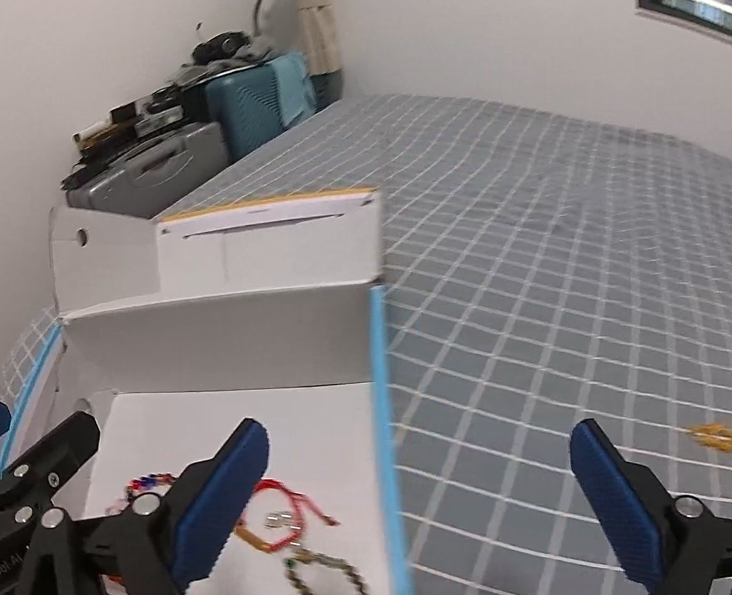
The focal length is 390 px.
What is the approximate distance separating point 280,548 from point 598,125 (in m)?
1.19

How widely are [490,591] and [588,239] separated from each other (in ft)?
1.78

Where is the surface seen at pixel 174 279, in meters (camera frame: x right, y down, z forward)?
(-0.289, -0.029, 0.533)

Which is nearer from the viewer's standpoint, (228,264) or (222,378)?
(222,378)

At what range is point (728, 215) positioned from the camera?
566 millimetres

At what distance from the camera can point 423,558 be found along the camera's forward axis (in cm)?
23.4

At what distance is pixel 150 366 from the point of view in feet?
1.16

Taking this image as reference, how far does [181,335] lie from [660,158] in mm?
1076

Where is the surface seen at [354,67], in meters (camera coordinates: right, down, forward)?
(-0.070, -0.820, 1.212)

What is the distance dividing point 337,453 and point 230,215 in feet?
1.21

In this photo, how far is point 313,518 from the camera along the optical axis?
0.880 feet

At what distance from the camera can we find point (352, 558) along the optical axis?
9.46 inches

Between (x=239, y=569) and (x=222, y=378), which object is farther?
(x=222, y=378)

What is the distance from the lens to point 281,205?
20.47 inches

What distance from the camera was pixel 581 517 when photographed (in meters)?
0.23

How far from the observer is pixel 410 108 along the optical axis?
3.544ft

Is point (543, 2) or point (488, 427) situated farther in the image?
point (543, 2)

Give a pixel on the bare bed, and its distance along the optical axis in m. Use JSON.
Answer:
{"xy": [570, 237], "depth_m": 0.557}
